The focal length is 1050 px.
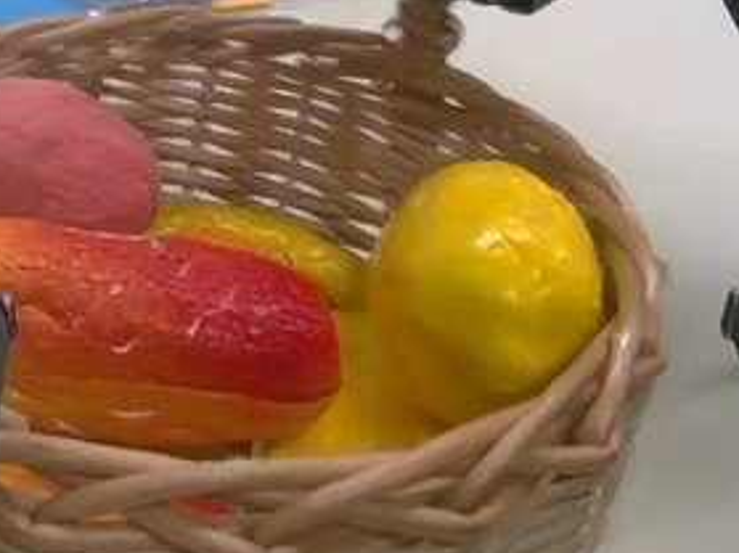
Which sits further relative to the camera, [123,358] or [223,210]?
[223,210]

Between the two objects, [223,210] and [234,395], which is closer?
[234,395]

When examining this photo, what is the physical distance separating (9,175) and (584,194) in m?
0.14

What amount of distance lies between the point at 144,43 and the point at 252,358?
0.397ft

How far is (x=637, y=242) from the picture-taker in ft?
0.81

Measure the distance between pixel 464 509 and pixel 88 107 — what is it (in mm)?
162

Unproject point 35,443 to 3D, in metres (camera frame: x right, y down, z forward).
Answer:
(-0.047, 0.024, 0.144)

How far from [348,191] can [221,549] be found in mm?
189

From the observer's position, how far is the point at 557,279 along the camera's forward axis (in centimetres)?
23.3

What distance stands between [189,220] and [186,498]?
0.560 ft

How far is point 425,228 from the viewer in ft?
0.80

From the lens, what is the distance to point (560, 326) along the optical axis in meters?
0.23

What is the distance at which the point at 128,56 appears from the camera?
299 mm

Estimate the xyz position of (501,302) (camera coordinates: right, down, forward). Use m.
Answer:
(0.028, 0.006, 0.230)

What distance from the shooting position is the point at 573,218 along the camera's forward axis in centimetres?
25.1

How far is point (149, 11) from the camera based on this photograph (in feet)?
0.97

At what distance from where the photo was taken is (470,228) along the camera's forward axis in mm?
238

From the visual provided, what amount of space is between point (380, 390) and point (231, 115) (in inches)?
4.24

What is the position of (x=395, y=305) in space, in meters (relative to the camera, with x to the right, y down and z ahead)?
(0.006, 0.007, 0.243)

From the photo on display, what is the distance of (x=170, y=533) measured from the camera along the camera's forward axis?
0.481 feet
